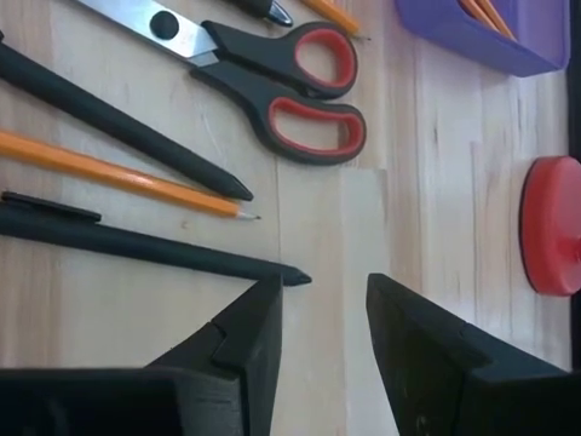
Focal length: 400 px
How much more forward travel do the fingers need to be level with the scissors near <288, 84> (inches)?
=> 4.2
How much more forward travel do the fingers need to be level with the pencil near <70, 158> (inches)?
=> 1.4
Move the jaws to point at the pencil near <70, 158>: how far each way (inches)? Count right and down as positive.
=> (-3.4, -1.1)
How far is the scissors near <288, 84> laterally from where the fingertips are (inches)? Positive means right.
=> -0.5
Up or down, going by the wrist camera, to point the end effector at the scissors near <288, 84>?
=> up
